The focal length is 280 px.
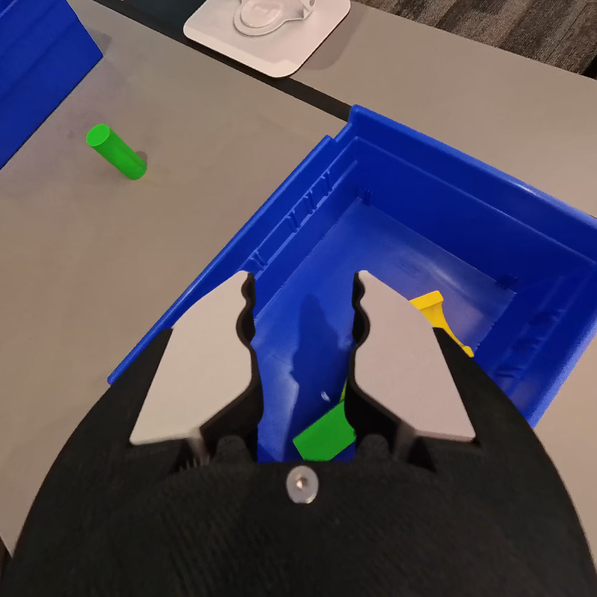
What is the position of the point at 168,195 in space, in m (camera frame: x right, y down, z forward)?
(-0.166, -0.133, 0.361)

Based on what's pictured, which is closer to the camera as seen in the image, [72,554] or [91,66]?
[72,554]

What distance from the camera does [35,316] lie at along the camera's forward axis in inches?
13.90

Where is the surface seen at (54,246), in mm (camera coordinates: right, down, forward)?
(-319, -69, 375)

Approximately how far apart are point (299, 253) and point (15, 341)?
1.183 ft

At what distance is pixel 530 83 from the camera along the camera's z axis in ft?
0.997

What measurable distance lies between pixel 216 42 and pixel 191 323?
50.9 cm

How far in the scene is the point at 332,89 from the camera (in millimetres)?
354

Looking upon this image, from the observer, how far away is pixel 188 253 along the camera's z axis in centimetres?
33.4

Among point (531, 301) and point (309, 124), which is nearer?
point (531, 301)

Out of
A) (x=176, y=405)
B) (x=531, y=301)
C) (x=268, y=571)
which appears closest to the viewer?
(x=268, y=571)

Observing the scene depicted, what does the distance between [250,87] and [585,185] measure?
0.412 meters

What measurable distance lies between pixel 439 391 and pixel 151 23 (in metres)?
0.673

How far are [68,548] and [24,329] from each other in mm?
422

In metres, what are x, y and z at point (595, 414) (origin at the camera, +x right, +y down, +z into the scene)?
(0.243, 0.094, 0.223)

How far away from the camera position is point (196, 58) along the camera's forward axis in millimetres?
414

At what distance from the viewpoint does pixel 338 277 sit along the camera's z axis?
28.9cm

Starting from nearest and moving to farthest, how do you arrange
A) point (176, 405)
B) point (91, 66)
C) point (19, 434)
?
point (176, 405)
point (19, 434)
point (91, 66)

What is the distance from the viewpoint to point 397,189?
25.6 cm

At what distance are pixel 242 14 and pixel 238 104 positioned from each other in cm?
15.5

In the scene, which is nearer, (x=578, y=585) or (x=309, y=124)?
(x=578, y=585)

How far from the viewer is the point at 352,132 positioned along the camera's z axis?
230mm

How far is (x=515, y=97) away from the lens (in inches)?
11.93
